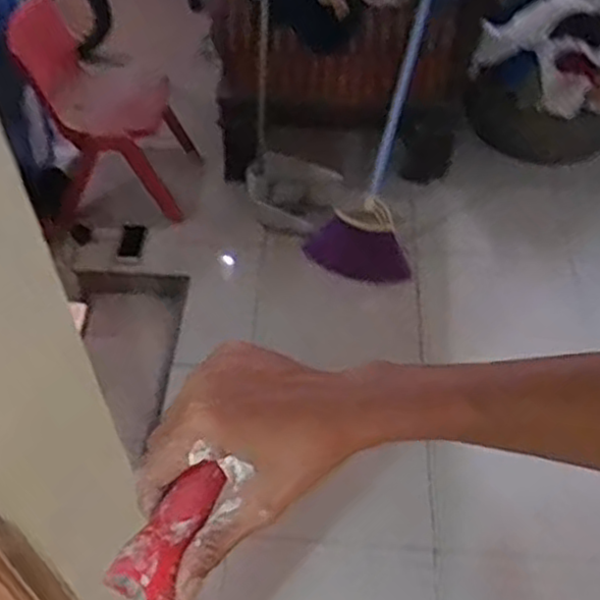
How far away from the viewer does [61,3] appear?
94.53 inches

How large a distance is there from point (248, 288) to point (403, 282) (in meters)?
0.467

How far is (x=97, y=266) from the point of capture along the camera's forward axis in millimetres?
1931

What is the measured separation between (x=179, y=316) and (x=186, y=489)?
1561 mm

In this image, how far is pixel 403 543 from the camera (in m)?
1.478

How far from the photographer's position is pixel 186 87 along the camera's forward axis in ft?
6.978

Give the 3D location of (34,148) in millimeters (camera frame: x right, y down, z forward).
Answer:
(-742, -424, 2055)

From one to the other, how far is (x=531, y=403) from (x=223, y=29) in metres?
1.665

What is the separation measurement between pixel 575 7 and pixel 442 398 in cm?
181.7

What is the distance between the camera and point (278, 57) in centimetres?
190.4

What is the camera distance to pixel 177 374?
183.6 centimetres

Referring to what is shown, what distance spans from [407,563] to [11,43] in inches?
58.95

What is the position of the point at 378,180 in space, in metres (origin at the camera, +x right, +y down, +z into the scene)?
(0.202, -0.309, 1.941)

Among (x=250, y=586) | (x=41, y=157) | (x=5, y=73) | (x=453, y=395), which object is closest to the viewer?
(x=453, y=395)

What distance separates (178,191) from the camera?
2.236 m

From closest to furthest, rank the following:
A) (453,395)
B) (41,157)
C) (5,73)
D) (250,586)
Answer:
(453,395) < (250,586) < (5,73) < (41,157)

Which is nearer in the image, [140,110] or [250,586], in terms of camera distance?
[250,586]

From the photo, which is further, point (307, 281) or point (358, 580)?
point (307, 281)

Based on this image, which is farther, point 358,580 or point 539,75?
point 539,75

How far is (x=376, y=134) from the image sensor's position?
192.5 cm

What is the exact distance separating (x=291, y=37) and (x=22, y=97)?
71.2 centimetres

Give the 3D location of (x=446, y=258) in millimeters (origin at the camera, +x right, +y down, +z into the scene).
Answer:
(392, -113, 2028)

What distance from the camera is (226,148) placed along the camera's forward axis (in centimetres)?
220.6
